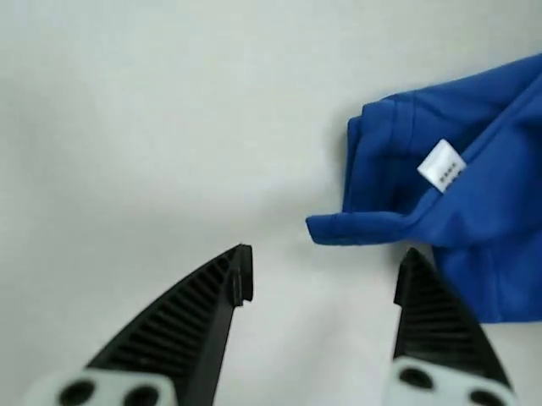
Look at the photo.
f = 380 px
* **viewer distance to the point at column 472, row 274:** 6.4 in
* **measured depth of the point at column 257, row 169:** 6.9 in
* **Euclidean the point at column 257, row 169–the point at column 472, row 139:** 3.6 in
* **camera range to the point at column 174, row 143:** 7.1 in
